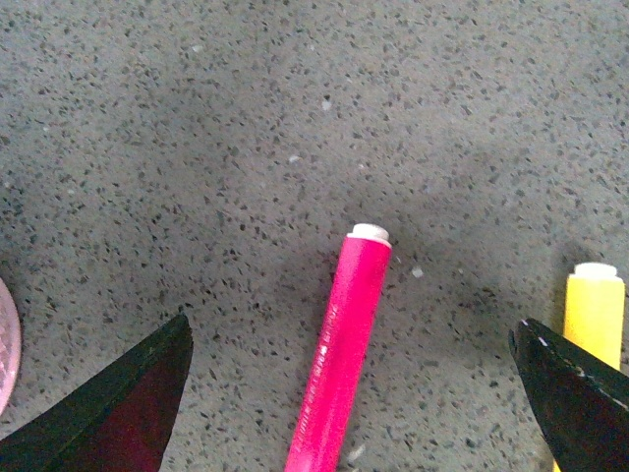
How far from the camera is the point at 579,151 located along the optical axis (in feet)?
0.444

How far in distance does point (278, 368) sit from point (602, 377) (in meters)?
0.086

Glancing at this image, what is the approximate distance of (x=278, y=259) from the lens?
13.2 cm

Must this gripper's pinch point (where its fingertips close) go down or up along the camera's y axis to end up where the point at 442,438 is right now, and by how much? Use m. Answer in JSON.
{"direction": "down", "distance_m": 0.040}

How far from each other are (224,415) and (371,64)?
131mm

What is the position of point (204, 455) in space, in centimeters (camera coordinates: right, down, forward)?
(-3.5, 6.8, 12.3)

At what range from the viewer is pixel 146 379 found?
77 mm

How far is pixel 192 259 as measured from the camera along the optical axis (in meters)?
0.133

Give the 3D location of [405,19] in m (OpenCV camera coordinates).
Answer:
(0.034, -0.083, 0.145)

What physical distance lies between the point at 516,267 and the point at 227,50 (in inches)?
5.05

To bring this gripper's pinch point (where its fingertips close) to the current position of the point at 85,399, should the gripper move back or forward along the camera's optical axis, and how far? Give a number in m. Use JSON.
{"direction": "back", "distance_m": 0.033}

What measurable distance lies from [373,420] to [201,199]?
0.093m

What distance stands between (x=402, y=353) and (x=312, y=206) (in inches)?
2.25

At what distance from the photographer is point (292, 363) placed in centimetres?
12.7

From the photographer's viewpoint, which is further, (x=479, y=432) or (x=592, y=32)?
(x=592, y=32)

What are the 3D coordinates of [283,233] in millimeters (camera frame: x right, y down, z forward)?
(-11, -2, 133)

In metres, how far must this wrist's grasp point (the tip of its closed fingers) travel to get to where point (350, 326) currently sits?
0.017

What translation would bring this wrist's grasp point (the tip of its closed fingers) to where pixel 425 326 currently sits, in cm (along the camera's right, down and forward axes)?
(2.8, 0.6, 2.7)

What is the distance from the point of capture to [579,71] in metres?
0.140

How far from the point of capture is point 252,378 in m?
0.126

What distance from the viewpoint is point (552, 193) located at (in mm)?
133

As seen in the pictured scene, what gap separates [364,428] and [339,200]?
0.244ft

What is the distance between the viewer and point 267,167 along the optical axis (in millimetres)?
137
